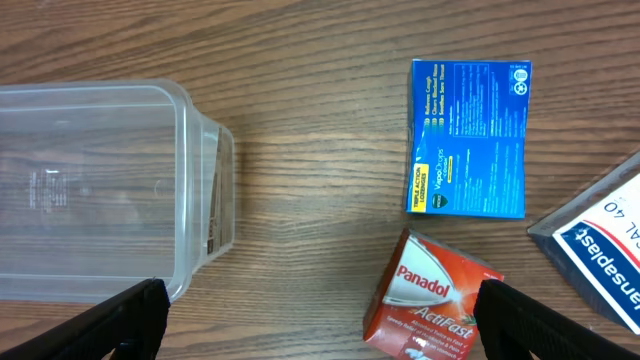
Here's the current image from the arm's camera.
(1) longest dimension the blue box near <470, 94>
Use a full sentence.
Solution: The true length of the blue box near <470, 94>, not its pixel size, is 4.4 inches.
(2) What gripper opening do I need for the blue box near <470, 94>? Use a full sentence.
Solution: To fit around the blue box near <470, 94>, the fingers should spread 3.0 inches.
(3) closest to cam between the container near <116, 158> and the blue box near <470, 94>? Use a full sentence.
Solution: Between the container near <116, 158> and the blue box near <470, 94>, the one closer to the camera is the blue box.
(4) Now find how far the container near <116, 158> is from the blue box near <470, 94>. Use a full sentence.
Solution: The blue box near <470, 94> and the container near <116, 158> sit about 12.2 inches from each other.
